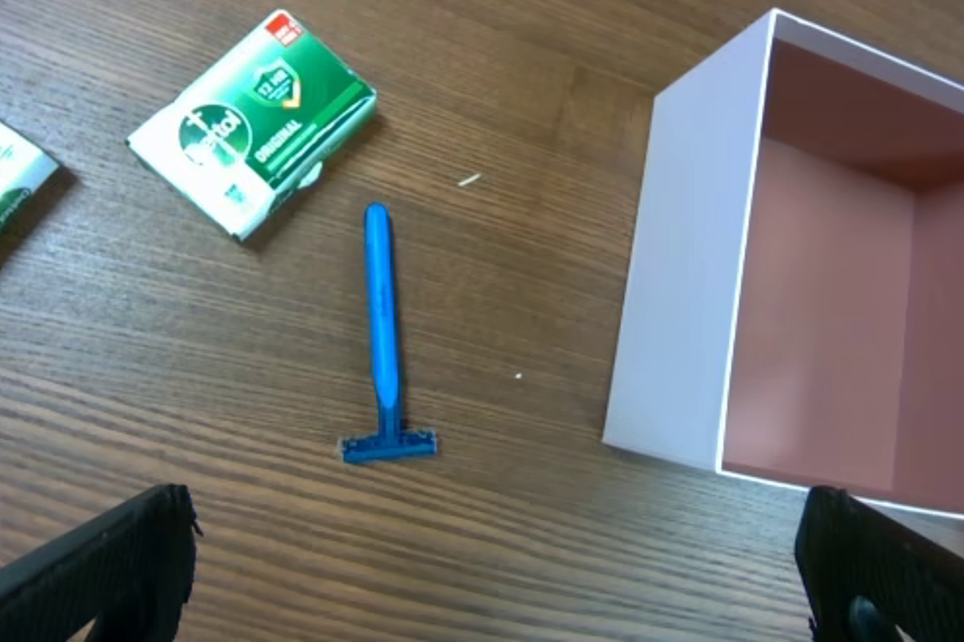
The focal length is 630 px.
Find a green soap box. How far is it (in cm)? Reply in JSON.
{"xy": [237, 144], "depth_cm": 25.3}
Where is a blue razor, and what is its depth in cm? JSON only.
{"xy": [392, 445], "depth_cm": 27.5}
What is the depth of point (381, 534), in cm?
27.9
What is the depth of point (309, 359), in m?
0.278
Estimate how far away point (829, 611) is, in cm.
8.7
